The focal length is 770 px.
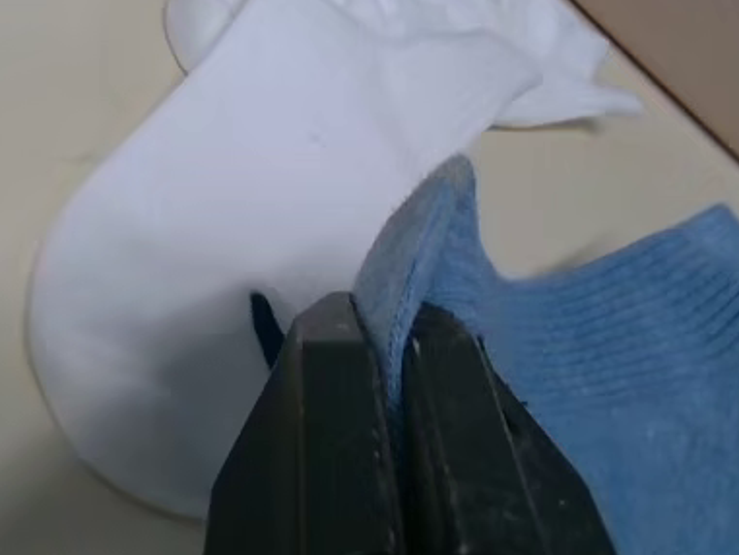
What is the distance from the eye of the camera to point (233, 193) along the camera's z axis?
0.198m

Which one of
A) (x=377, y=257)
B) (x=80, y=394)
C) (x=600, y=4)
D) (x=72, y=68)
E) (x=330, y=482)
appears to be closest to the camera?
(x=330, y=482)

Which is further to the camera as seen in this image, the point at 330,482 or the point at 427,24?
the point at 427,24

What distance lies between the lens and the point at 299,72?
23.9 cm

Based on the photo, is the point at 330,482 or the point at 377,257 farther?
the point at 377,257

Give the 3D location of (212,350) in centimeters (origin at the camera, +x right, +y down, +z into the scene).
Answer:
(-3.4, 1.6, 16.5)

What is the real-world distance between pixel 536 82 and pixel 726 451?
178mm

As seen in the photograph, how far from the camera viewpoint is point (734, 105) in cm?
39.8

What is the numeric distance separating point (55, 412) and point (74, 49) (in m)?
0.112

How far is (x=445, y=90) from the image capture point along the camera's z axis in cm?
27.4

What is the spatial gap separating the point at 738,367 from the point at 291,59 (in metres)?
0.152

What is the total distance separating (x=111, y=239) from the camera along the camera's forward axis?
0.553ft

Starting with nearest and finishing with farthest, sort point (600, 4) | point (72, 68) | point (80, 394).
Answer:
point (80, 394)
point (72, 68)
point (600, 4)

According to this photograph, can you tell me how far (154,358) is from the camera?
0.156 meters

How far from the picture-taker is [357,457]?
0.211 ft

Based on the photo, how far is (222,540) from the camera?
62 millimetres

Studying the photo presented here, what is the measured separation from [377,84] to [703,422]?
0.471ft

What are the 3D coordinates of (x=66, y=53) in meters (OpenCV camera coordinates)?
(-0.083, -0.062, 0.200)

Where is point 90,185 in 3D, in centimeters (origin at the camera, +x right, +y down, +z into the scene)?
(-6.7, -2.2, 17.5)

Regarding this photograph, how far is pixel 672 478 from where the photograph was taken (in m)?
0.177

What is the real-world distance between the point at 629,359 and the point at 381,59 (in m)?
0.137

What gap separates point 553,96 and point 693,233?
14.9cm

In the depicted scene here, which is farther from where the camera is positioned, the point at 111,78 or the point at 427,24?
the point at 427,24
